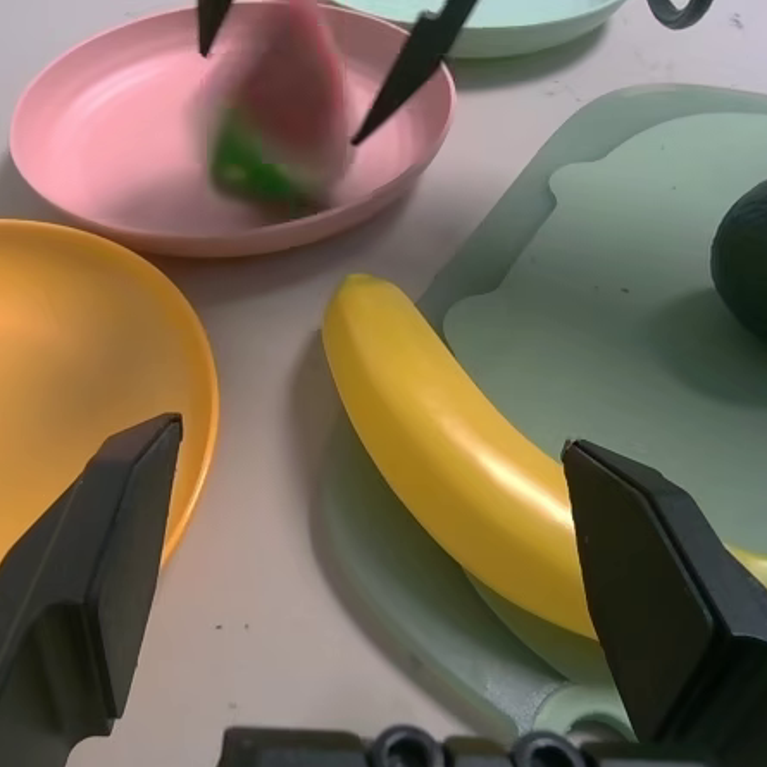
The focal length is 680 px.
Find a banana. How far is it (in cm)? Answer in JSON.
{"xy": [473, 480], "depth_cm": 17.2}
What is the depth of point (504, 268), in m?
0.270
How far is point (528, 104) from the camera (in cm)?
34.4
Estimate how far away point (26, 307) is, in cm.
26.7
